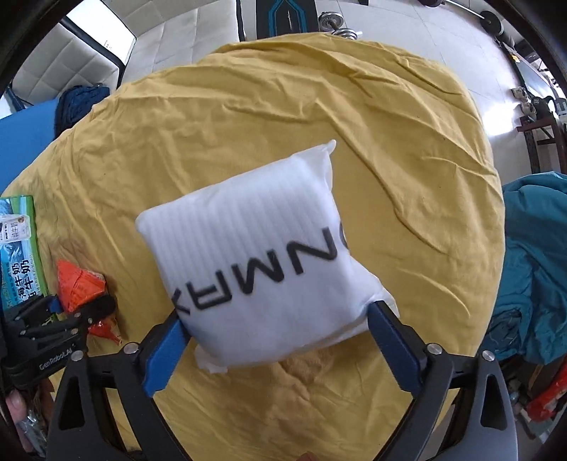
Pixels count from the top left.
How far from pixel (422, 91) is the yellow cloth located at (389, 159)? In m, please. 0.067
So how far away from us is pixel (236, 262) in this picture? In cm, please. 8.5
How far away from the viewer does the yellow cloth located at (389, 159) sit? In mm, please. 108
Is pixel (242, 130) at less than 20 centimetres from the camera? yes
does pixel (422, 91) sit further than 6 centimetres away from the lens yes
